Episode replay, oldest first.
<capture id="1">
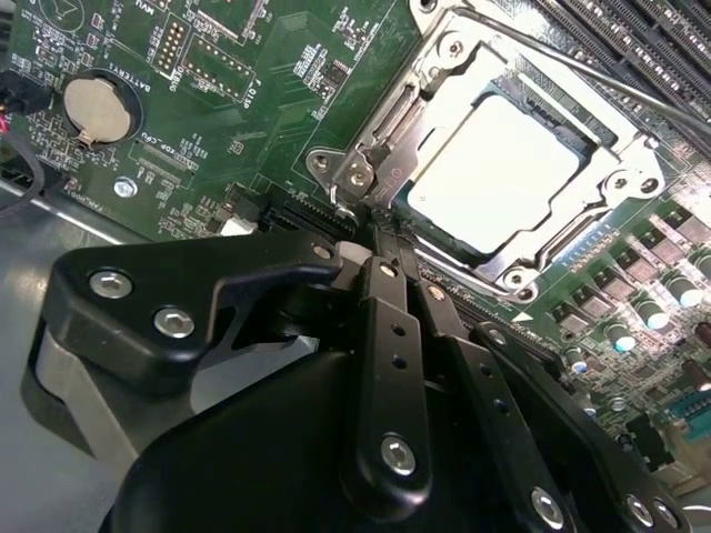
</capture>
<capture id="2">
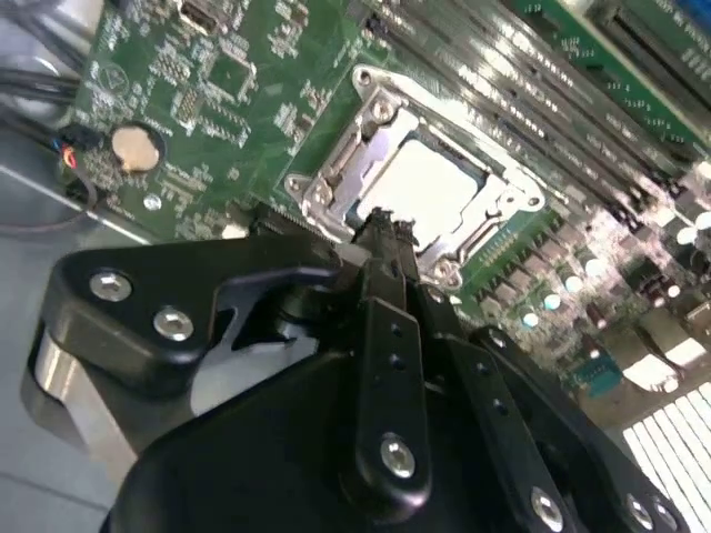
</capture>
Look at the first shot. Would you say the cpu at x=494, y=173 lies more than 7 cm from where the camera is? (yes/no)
Yes
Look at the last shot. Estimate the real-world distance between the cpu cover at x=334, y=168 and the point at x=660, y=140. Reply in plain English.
From the cpu cover at x=334, y=168 to the point at x=660, y=140 it is 13.5 cm.
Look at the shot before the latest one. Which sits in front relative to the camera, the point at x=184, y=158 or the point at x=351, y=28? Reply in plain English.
Of the point at x=184, y=158 and the point at x=351, y=28, the one in front from the camera's view is the point at x=351, y=28.
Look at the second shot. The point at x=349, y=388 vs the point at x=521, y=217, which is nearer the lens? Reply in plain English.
Of the point at x=349, y=388 and the point at x=521, y=217, the lower depth value goes to the point at x=349, y=388.
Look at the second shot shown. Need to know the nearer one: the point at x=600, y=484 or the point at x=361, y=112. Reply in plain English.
Of the two, the point at x=600, y=484 and the point at x=361, y=112, the one nearest the camera is the point at x=600, y=484.
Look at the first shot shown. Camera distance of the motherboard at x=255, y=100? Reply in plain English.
The motherboard at x=255, y=100 appears at a camera distance of 13.5 cm.
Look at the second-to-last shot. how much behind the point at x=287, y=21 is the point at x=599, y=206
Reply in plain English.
The depth of the point at x=599, y=206 exceeds that of the point at x=287, y=21 by 2.2 cm.
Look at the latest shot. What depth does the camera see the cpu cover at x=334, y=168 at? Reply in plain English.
The cpu cover at x=334, y=168 sits 18.9 cm from the camera.
